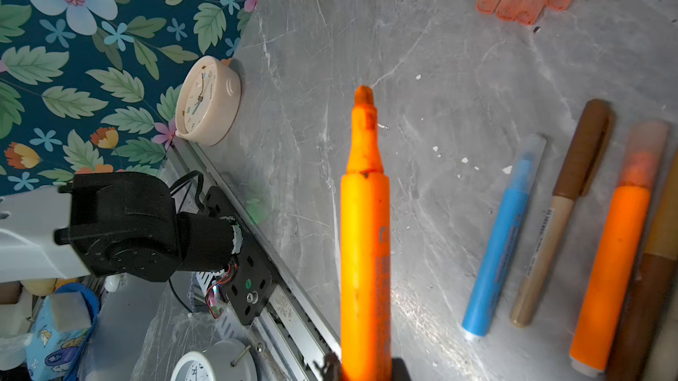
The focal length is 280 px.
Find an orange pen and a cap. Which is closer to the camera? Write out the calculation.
Orange pen: pixel (358, 365), depth ≈ 7.1 cm
Cap: pixel (648, 133), depth ≈ 15.3 cm
Depths: 7.1 < 15.3
Closer to the camera: orange pen
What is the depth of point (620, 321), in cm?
15.2
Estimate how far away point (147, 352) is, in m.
0.435
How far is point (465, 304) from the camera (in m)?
0.197
